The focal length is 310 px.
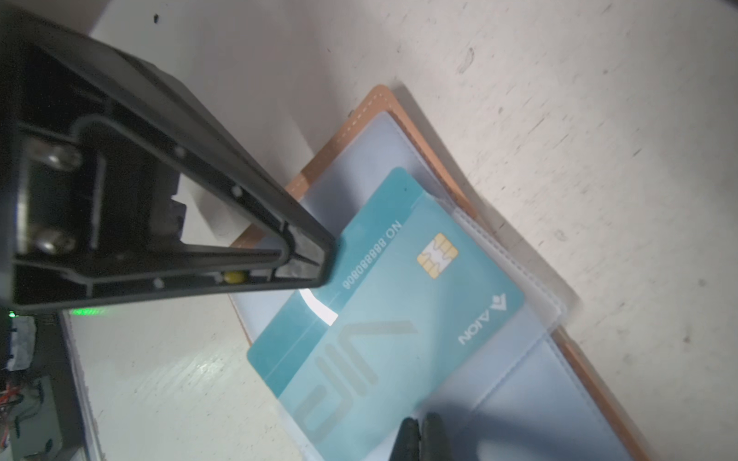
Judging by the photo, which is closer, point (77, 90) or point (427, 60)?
point (77, 90)

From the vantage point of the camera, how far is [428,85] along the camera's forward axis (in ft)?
0.36

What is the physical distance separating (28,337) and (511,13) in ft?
1.06

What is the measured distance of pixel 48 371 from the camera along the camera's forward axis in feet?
0.69

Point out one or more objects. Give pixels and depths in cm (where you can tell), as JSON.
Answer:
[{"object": "clear plastic sleeve", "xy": [543, 302]}, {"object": "teal plastic card", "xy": [393, 316], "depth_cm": 9.1}, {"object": "tan leather-like card holder", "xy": [577, 364], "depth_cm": 7.6}]

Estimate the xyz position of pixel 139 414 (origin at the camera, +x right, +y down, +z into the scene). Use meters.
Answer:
(-0.121, 0.091, 0.167)

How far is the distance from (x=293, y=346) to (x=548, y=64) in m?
0.12

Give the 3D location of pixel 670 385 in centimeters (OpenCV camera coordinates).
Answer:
(7.4, 3.5, 6.7)

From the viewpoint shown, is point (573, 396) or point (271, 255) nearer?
point (573, 396)

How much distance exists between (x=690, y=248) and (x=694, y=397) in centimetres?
3.4

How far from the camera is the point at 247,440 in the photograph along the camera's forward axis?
5.08 inches

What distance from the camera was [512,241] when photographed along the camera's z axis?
3.51 inches

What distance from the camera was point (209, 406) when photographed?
0.14 metres

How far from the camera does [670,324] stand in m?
0.07

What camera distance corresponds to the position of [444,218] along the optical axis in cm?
8.8

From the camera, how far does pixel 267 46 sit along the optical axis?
0.15m

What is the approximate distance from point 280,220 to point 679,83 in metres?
0.12
